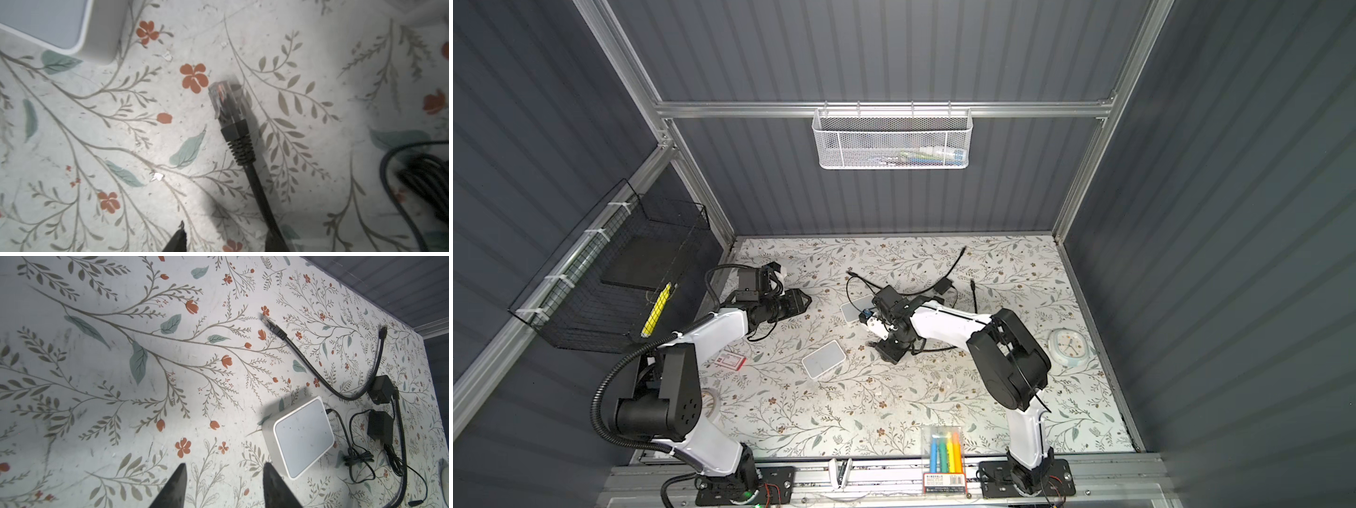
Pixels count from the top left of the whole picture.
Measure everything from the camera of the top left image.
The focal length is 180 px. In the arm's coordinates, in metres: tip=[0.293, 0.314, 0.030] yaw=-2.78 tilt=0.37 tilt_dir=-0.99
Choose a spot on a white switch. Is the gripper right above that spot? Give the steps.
White switch: pixel (34, 13)
Going straight down, the gripper lands at: (226, 218)
Gap right in the picture: about -0.090 m
Gap up in the picture: about 0.108 m
Picture right, in the arm's axes = (cos(yaw), sin(yaw)) = (cos(-2.78), sin(-2.78)) = (-0.935, -0.354)
Picture up, in the arm's axes = (-sin(yaw), cos(yaw)) = (0.354, -0.935)
Move = gap right * picture right + gap up * picture up = -0.090 * (-0.935, -0.354) + 0.108 * (0.354, -0.935) = (0.122, -0.069) m
Goal = tip + move = (0.293, 0.314) + (0.122, -0.069) = (0.415, 0.245) m
Length of the move = sqrt(0.122^2 + (-0.069)^2) = 0.140 m
Lined up (within 0.02 m)? 0.140 >= 0.02, so no
